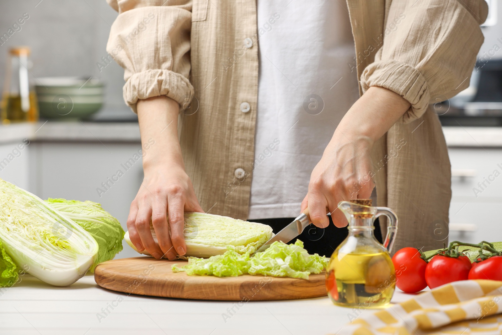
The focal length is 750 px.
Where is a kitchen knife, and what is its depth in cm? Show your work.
Position in the image: (290, 230)
Edges: (257, 251), (328, 211)
Apparent size = sqrt((328 - 257)**2 + (251 - 211)**2) = 81 px
Real size ~ 12.5 cm
Distance = focal length * real size / apparent size = 750 * 12.5 / 81 = 115.7 cm
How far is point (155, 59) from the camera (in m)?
1.334
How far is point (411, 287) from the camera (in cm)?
104.6
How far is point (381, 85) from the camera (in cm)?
119.1
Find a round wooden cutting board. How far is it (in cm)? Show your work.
Position in the image: (200, 284)
Edges: (94, 274), (325, 293)
Apparent size = sqrt((325 - 94)**2 + (293 - 274)**2) = 232 px
Real size ~ 31.3 cm
Distance = focal length * real size / apparent size = 750 * 31.3 / 232 = 101.2 cm
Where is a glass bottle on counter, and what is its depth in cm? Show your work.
Position in the image: (363, 259)
Edges: (358, 306), (369, 199)
Apparent size = sqrt((369 - 358)**2 + (306 - 199)**2) = 108 px
Real size ~ 13.4 cm
Distance = focal length * real size / apparent size = 750 * 13.4 / 108 = 93.1 cm
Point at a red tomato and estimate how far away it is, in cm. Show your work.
Position in the image: (446, 270)
Edges: (425, 275), (470, 264)
Apparent size = sqrt((470 - 425)**2 + (275 - 264)**2) = 46 px
Real size ~ 6.4 cm
Distance = focal length * real size / apparent size = 750 * 6.4 / 46 = 104.3 cm
